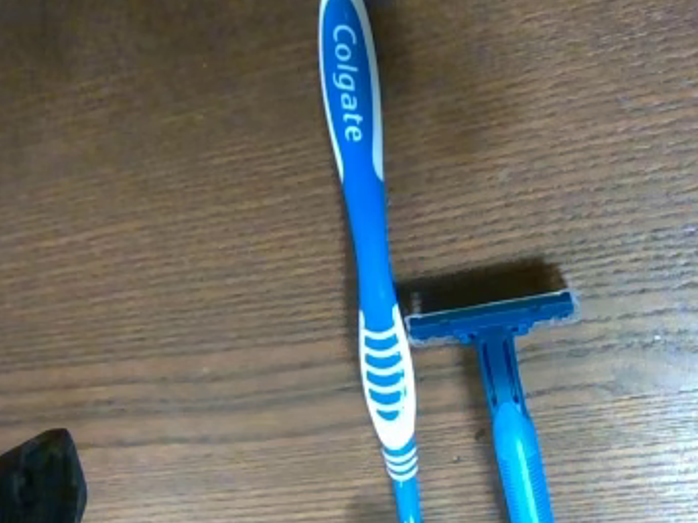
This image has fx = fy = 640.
gripper axis vs the blue toothbrush seen at (349, 121): inside 0.02 m?
Options: No | Yes
No

Along the approach axis only, how far from the fingertips to the blue toothbrush seen at (349, 121)?
Options: 0.15 m | 0.33 m | 0.07 m
0.07 m

